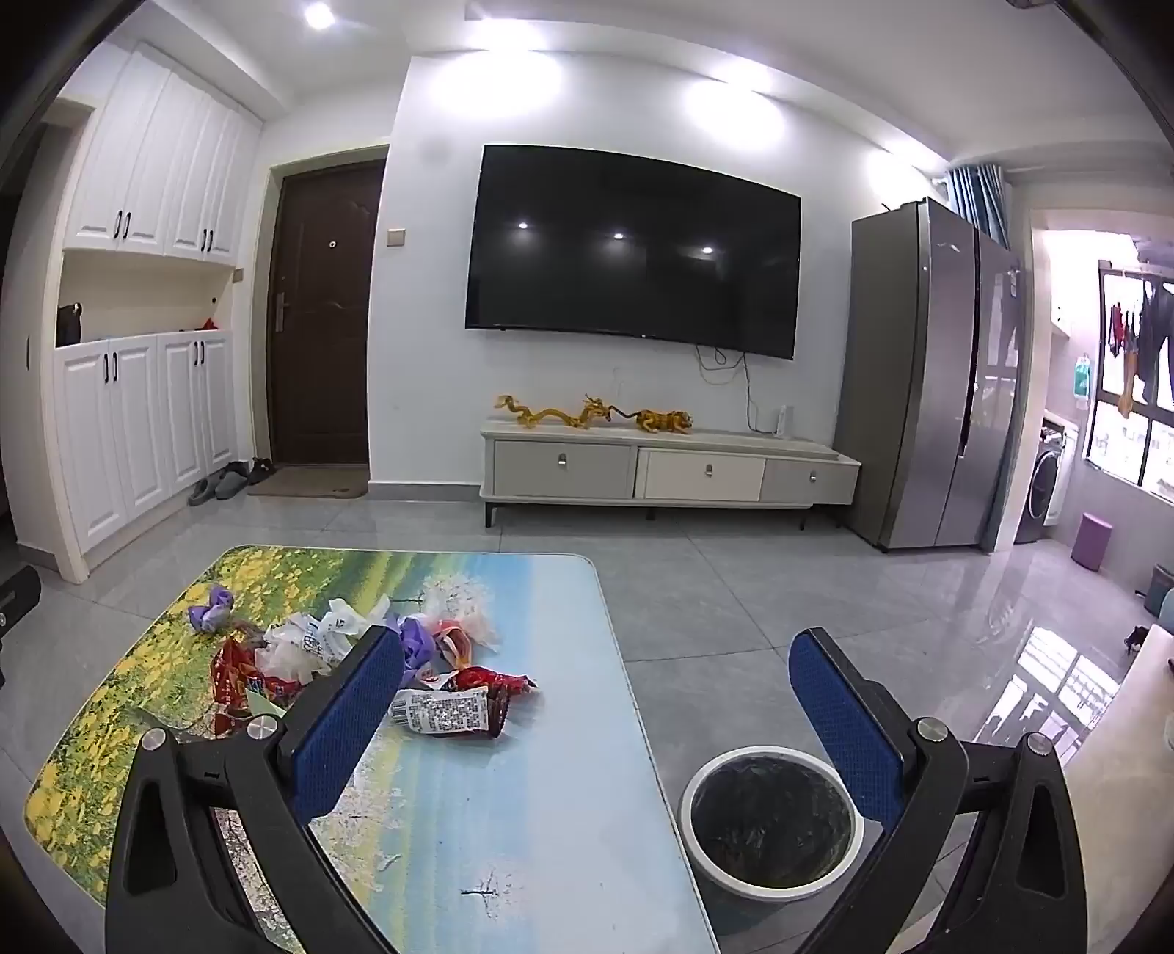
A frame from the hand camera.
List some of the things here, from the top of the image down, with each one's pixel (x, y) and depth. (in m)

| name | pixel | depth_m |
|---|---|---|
| black flat-screen television | [564, 239] | 1.720 |
| brown door | [320, 280] | 2.177 |
| gray refrigerator | [935, 338] | 1.517 |
| golden tiger figurine | [593, 408] | 1.944 |
| golden tiger figurine | [648, 420] | 1.974 |
| white TV cabinet | [615, 464] | 1.859 |
| white plastic wrapper | [341, 621] | 0.367 |
| white plastic wrapper | [300, 630] | 0.339 |
| purple plastic wrapper | [419, 646] | 0.361 |
| white plastic wrapper | [283, 660] | 0.319 |
| red snack wrapper | [233, 669] | 0.275 |
| red snack wrapper | [469, 677] | 0.359 |
| white plastic wrapper | [421, 711] | 0.315 |
| white trash can | [768, 825] | 0.526 |

